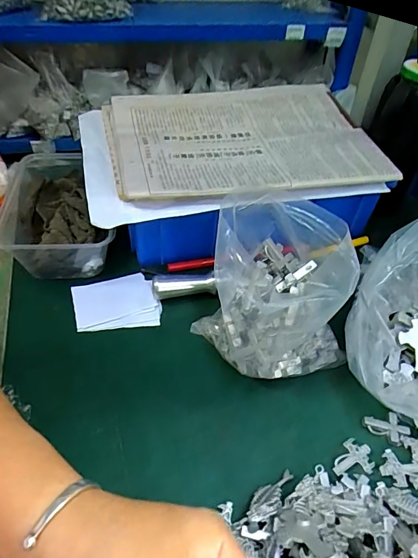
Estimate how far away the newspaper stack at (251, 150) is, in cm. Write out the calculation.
Edge pixels: (111, 162), (376, 145)
Real span ~ 28.5 cm
Apparent span = sqrt((376 - 111)**2 + (162 - 145)**2) = 266 px
Focal length ~ 410 px
Distance from the camera = focal length * real span / apparent span = 410 * 28.5 / 266 = 43.9 cm
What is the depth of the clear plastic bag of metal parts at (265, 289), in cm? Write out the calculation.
Edge pixels: (270, 198), (270, 380)
Real span ~ 14.6 cm
Apparent span = 380 - 198 = 182 px
Distance from the camera = focal length * real span / apparent span = 410 * 14.6 / 182 = 32.9 cm
